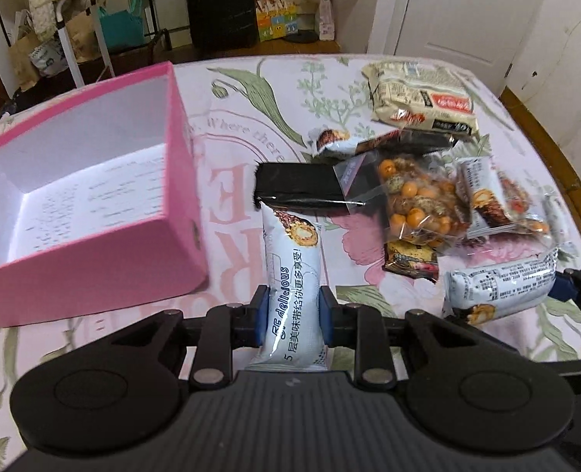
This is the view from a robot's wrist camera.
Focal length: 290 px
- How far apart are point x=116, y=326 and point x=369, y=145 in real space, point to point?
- Around 11.5 inches
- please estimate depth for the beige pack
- Around 13.2 inches
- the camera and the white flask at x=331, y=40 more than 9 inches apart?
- Not found
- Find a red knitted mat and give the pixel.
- Not in the image
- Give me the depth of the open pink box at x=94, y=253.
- Around 5.8 inches
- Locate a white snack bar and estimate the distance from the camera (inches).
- x=291, y=273, 5.8 inches
